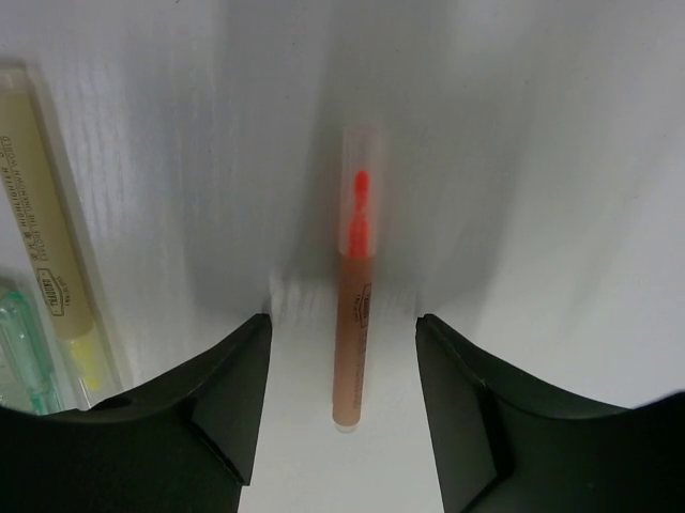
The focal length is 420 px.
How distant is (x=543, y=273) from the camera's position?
15.2 cm

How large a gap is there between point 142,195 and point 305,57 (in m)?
0.06

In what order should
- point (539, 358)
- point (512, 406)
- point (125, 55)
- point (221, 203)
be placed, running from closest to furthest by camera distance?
point (512, 406) < point (125, 55) < point (221, 203) < point (539, 358)

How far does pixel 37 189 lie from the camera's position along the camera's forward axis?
12.0 centimetres

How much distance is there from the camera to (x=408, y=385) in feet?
0.57

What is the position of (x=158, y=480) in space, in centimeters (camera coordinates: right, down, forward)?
(-2.8, 3.2, 6.1)

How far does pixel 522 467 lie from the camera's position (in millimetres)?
61

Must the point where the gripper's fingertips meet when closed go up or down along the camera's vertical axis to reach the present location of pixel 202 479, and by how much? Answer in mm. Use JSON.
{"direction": "down", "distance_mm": 19}

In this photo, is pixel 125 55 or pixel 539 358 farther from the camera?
pixel 539 358

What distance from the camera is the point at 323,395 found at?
0.17 meters

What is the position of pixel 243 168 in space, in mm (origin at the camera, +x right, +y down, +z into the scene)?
(-32, -28, 125)

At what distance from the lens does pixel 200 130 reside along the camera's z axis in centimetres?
11.9

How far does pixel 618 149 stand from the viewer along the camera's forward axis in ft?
0.43

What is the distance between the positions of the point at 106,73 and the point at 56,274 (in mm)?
64

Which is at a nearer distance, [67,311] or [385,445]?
[67,311]

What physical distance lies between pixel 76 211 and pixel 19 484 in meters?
0.11

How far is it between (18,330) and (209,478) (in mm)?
107

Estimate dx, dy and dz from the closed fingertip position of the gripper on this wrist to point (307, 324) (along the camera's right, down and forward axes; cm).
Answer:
(-1.3, 0.1, 0.5)

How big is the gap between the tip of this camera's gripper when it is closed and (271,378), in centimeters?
4.0

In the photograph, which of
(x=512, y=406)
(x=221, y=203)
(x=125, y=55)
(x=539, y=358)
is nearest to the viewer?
(x=512, y=406)

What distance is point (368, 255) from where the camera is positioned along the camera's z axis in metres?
0.14

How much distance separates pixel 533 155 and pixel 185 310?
0.13 meters

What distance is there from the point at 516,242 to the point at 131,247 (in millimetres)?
128

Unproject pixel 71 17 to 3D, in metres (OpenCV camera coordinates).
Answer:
(-0.069, -0.061, 0.103)

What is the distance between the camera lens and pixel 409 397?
176 mm

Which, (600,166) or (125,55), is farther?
(600,166)

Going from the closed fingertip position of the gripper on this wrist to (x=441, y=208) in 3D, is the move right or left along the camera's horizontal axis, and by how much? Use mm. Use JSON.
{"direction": "right", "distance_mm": 32}
